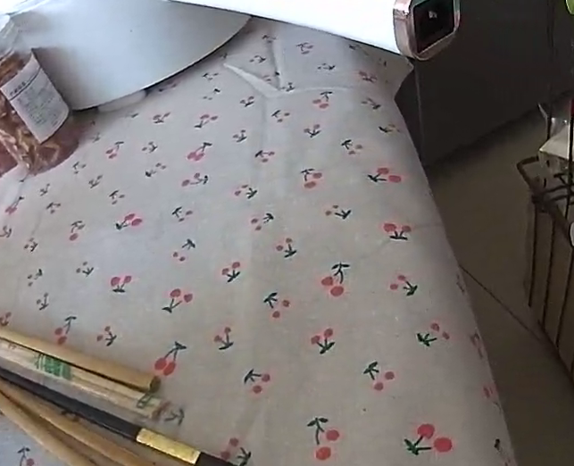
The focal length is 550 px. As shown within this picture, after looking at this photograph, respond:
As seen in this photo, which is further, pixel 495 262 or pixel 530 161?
pixel 495 262

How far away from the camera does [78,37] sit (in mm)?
362

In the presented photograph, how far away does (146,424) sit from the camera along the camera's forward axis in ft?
0.747

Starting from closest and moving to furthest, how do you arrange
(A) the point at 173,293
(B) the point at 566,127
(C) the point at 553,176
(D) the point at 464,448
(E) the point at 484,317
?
(D) the point at 464,448 → (A) the point at 173,293 → (B) the point at 566,127 → (C) the point at 553,176 → (E) the point at 484,317

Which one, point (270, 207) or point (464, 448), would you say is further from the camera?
point (270, 207)

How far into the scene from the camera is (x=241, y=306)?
260 millimetres

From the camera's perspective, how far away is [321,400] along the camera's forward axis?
0.700 ft

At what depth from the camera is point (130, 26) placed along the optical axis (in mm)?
369

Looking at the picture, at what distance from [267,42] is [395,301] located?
28.0cm

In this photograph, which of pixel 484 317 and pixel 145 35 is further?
pixel 484 317

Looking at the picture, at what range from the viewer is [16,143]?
37.9 cm

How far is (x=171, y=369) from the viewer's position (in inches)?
9.68

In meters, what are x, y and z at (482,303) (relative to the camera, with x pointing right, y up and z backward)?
(0.213, -0.071, -0.573)

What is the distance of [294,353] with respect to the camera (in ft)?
0.766

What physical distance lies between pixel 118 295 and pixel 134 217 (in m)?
0.057

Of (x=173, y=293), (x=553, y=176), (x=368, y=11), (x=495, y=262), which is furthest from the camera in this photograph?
(x=495, y=262)

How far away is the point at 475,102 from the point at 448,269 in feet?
1.578

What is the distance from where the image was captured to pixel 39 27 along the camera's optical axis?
0.350 meters

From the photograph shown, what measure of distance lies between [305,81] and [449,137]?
358 mm

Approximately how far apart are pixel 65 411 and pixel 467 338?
0.193m

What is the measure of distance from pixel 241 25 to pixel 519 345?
0.410 metres

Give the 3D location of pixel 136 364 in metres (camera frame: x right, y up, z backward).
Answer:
(-0.073, -0.061, -0.254)

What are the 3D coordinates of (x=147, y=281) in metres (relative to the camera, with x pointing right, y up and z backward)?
(-0.075, -0.024, -0.289)
